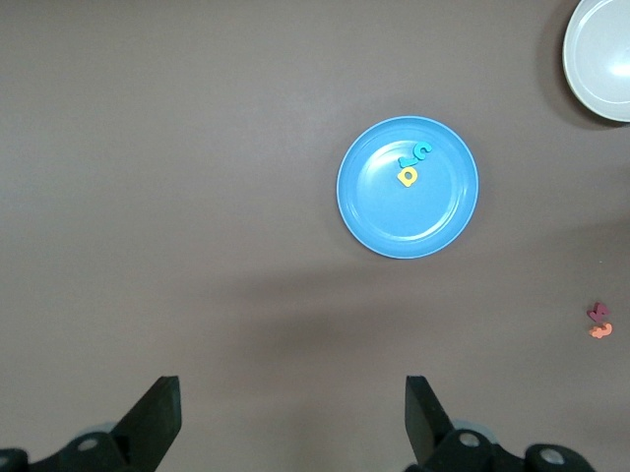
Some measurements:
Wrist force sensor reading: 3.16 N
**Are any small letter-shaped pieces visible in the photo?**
Yes, small letter-shaped pieces are visible.

**How far would I have to move to get from the blue plate near column 407, row 187 to the beige plate near column 599, row 54 in a straight line? Roughly is fine.**
The distance is about 32cm.

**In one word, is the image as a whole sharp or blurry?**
Sharp

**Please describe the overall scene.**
The photo shows a plain greyish-brown surface with a blue plate holding small teal and yellow letter-shaped pieces. A whitish plate is partly visible in the upper right corner, and two small pieces, one dark pink and one orange, lie near the right edge. Two dark gripper fingers extend into view from the bottom.

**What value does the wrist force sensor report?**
The wrist force sensor reports 3.16 N.

